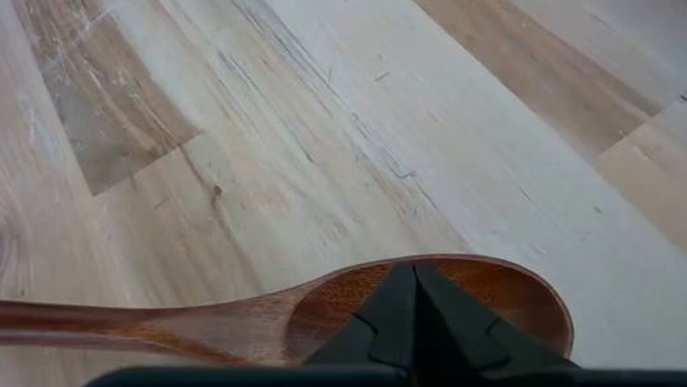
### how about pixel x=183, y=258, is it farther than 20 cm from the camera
No

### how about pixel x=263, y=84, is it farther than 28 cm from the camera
No

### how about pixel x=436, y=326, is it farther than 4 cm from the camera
Yes

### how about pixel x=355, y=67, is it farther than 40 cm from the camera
No

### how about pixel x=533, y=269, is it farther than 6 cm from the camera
Yes

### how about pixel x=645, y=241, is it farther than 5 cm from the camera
Yes

